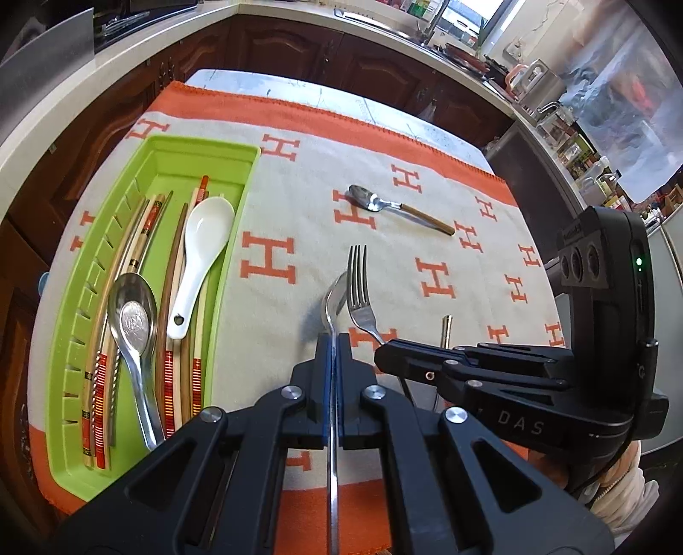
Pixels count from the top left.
Checking: how far is the green tray located at (201, 150) from the cloth located at (299, 205)? Answer in a sentence. Answer: The distance from the green tray located at (201, 150) to the cloth located at (299, 205) is 11.2 cm.
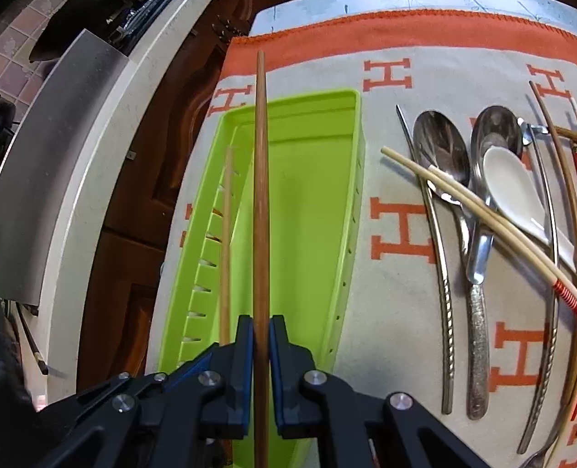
Checking: how far is the spot at pixel (378, 50) from the spot at pixel (476, 364)? Answer in a sentence. Answer: The distance from the spot at pixel (378, 50) to the spot at pixel (476, 364) is 28.2 cm.
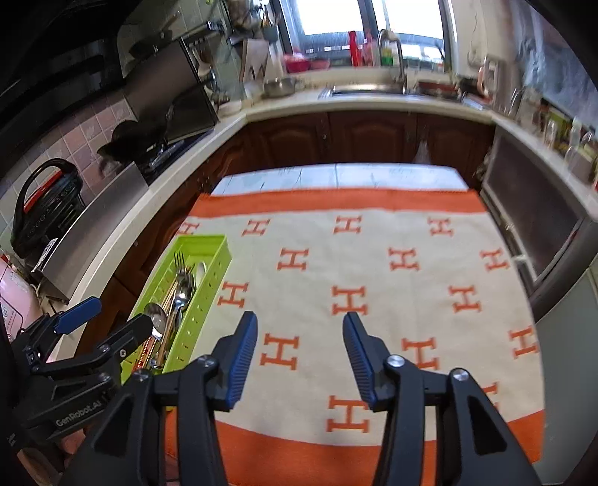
Checking: how far is the lime-green tray located at (209, 295) from the spot at pixel (337, 447)? Answer in a sentence. Answer: The distance from the lime-green tray located at (209, 295) to the spot at pixel (337, 447) is 27.3 cm.
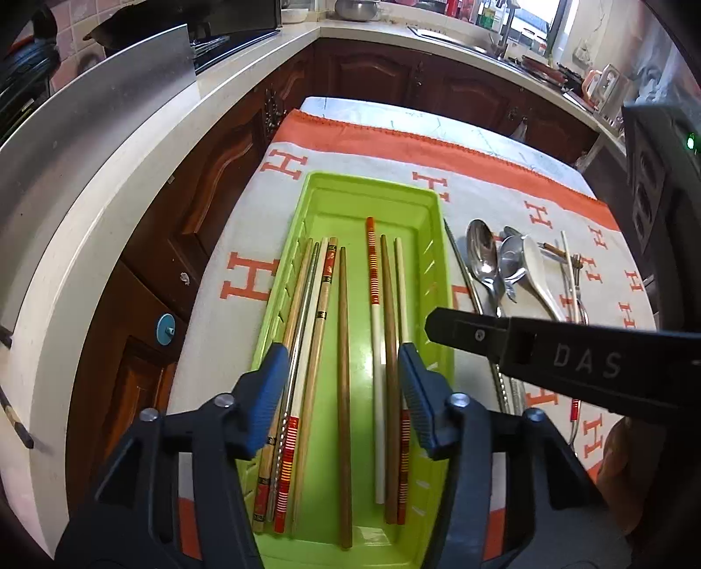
Checking: how far is the green plastic tray located at (322, 199) from the spot at pixel (524, 164)? Answer in a sentence. Answer: The distance from the green plastic tray located at (322, 199) to the spot at pixel (524, 164) is 40.5 cm.
